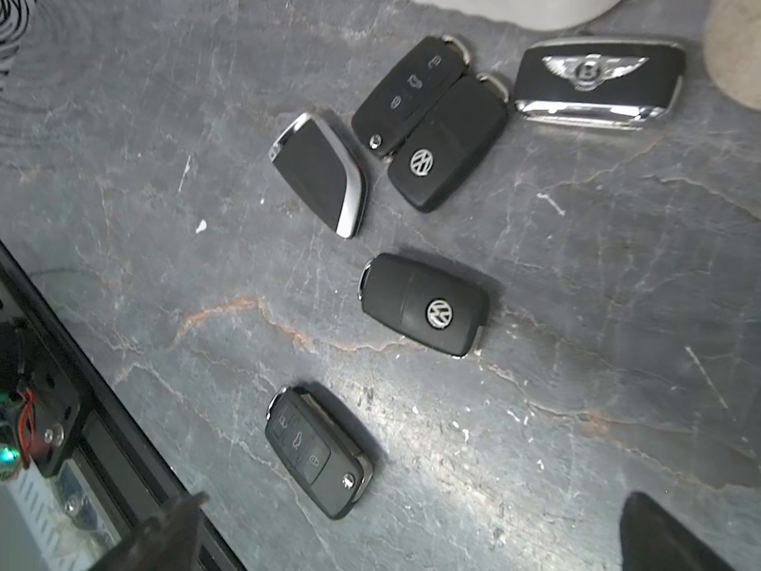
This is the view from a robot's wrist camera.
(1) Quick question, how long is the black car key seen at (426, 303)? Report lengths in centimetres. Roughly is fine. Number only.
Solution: 7
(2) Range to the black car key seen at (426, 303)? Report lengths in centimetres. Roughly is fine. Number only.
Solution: 20
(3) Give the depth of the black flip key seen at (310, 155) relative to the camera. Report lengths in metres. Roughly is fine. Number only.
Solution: 0.25
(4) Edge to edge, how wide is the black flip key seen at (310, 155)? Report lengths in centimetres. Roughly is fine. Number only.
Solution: 4
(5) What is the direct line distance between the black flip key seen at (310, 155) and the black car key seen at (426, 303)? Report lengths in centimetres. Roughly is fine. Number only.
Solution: 11
